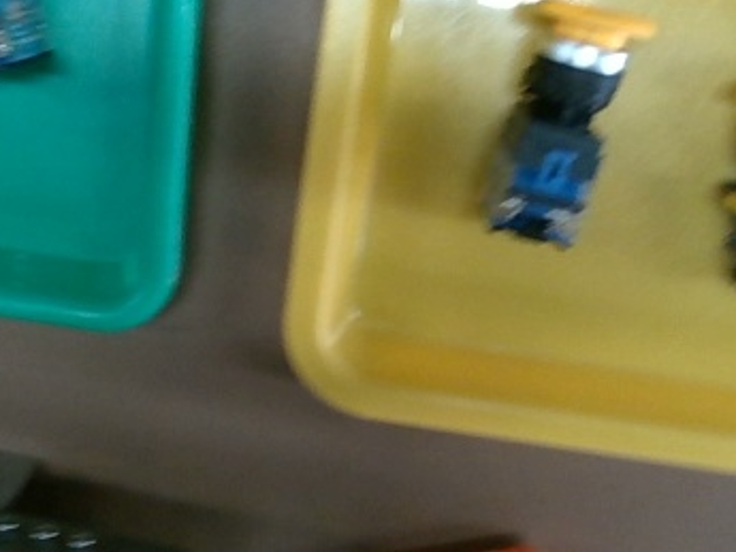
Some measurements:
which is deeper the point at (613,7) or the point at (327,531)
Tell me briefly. The point at (327,531) is deeper.
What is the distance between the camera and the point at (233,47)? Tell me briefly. About 0.301 meters from the camera.
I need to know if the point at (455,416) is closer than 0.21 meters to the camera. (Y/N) N
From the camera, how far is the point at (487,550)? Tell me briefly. I'd estimate 0.360 meters.
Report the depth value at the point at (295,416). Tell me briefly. That's 0.342 meters.
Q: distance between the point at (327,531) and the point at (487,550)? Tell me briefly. I get 0.070 meters.
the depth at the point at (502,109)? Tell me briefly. It's roughly 0.308 meters from the lens.
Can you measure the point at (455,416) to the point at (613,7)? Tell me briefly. approx 0.158 meters
